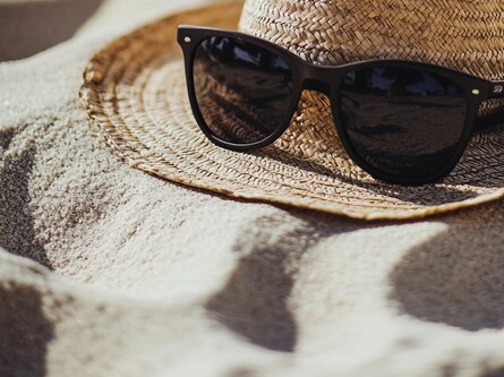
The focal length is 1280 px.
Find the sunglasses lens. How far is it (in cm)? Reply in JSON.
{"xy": [403, 120], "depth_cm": 61.4}
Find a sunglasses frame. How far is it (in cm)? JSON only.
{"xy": [333, 86], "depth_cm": 61.2}
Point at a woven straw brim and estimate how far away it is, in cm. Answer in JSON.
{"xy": [326, 172], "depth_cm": 61.8}
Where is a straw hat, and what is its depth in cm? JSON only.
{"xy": [372, 17], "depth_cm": 62.1}
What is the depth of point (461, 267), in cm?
56.3
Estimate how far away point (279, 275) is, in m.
0.553
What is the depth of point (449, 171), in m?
0.609
